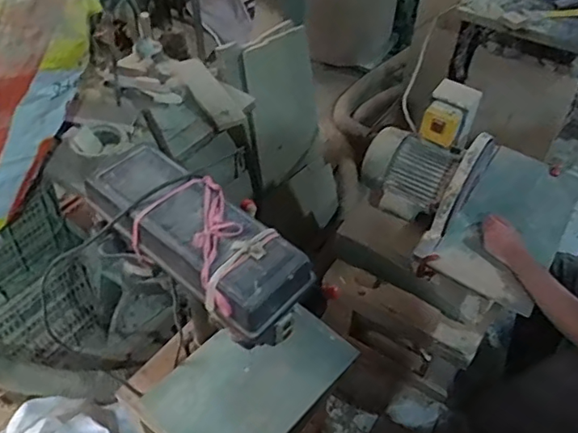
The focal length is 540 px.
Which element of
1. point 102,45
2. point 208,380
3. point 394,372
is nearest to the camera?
point 208,380

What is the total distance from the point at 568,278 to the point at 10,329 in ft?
4.818

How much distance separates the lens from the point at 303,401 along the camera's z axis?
0.977 m

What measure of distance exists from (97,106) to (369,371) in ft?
3.443

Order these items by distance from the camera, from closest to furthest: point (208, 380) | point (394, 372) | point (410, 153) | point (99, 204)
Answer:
point (99, 204) < point (208, 380) < point (410, 153) < point (394, 372)

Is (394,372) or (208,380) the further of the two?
(394,372)

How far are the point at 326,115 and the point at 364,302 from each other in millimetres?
1155

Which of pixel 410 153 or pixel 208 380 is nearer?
pixel 208 380

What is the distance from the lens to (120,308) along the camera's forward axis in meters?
1.682

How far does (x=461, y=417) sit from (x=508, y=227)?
2.126ft

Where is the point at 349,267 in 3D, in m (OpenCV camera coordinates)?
(0.171, 0.143, 1.497)

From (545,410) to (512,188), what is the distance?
527 millimetres

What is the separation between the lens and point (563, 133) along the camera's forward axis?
2094 millimetres

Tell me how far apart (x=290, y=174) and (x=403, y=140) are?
55.1 centimetres

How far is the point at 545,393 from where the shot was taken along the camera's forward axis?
1070 millimetres

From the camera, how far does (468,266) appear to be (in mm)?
1159

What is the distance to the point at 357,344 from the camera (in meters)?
1.636

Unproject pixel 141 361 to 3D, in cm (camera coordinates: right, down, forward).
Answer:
(-45.7, 45.2, 171.3)

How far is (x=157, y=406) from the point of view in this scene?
0.998 m

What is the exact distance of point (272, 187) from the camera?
1808mm

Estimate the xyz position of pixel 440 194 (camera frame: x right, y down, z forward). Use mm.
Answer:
(370, -54, 1293)

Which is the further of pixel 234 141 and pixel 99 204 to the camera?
pixel 234 141

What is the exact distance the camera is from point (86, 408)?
1.456m
